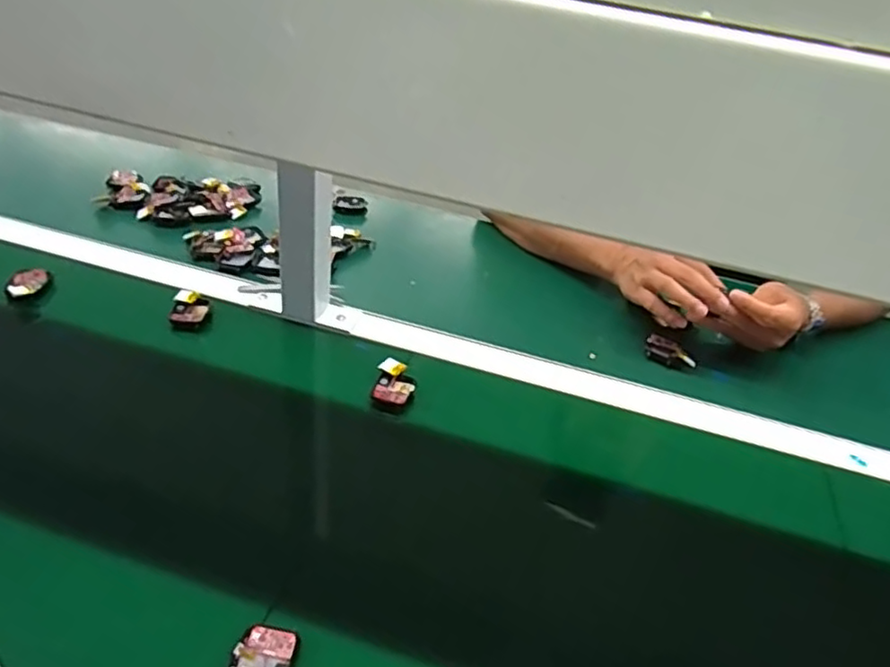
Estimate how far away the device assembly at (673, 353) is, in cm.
70.9
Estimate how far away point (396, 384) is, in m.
0.621
